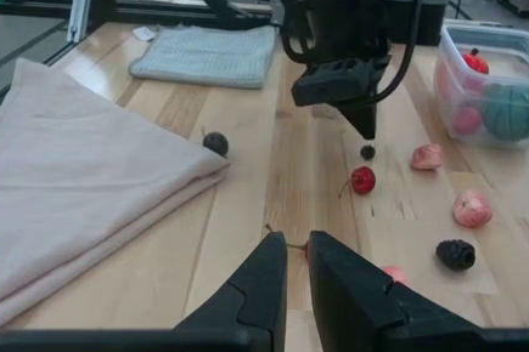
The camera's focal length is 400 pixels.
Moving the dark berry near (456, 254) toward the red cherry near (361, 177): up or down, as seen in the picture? Up
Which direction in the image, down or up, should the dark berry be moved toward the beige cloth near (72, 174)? Up
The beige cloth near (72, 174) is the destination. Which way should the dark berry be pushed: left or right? Left
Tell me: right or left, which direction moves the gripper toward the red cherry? Right
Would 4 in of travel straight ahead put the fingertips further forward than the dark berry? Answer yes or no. No
